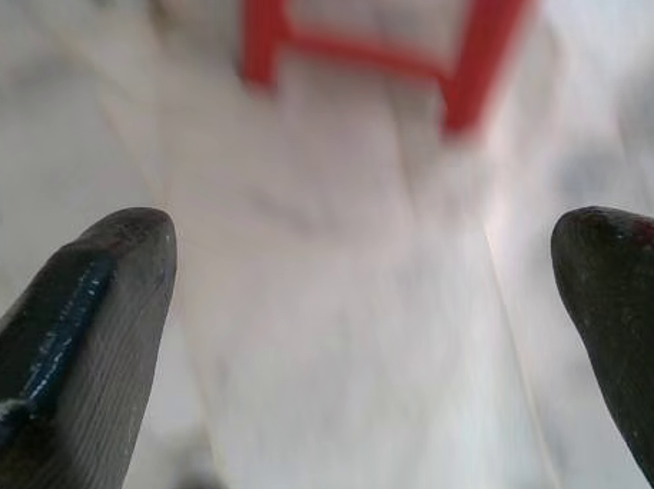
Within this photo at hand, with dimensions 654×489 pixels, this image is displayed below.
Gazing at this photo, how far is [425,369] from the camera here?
0.73 meters

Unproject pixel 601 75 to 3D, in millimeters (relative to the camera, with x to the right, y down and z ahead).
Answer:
(398, -248, 877)

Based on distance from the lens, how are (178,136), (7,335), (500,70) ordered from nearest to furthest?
(7,335) < (500,70) < (178,136)

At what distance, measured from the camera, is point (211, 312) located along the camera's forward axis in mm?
751

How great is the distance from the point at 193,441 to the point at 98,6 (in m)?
0.65

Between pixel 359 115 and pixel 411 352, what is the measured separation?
0.34 metres

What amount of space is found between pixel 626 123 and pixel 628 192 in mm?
104

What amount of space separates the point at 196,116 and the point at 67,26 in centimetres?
25.1

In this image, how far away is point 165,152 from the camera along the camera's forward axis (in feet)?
2.69

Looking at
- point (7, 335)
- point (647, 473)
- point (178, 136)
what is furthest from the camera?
point (178, 136)

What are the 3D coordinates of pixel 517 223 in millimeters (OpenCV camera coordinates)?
(254, -29, 809)

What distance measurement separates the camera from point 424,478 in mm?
696

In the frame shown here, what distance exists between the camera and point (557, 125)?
85.4 centimetres

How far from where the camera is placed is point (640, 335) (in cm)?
8.2

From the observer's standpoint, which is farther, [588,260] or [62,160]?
[62,160]

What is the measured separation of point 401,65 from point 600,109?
0.32m

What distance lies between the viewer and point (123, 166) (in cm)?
81.0

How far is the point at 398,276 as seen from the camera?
0.78m

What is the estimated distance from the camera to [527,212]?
0.81 metres

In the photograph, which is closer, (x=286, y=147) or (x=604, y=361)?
(x=604, y=361)

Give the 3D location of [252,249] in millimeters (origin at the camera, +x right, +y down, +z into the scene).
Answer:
(-104, 6, 789)

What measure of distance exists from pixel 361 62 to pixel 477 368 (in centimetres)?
41.5

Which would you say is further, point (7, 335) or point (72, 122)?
point (72, 122)
